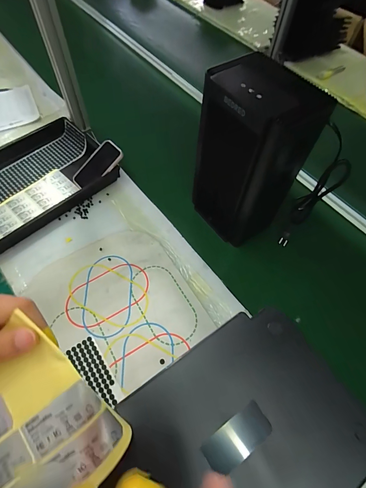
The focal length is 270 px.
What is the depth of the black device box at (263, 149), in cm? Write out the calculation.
Edges: (285, 67), (201, 217)
Physical size ~ 36.5 cm
Size in pixels = sqrt((285 - 201)**2 + (217 - 67)**2) = 172 px
Depth = focal length * physical size / size in pixels = 270 * 36.5 / 172 = 57.3 cm
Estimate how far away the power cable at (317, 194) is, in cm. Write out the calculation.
Edges: (335, 124), (282, 247)
Physical size ~ 30.9 cm
Size in pixels = sqrt((335 - 282)**2 + (247 - 124)**2) = 134 px
Depth = focal length * physical size / size in pixels = 270 * 30.9 / 134 = 62.3 cm
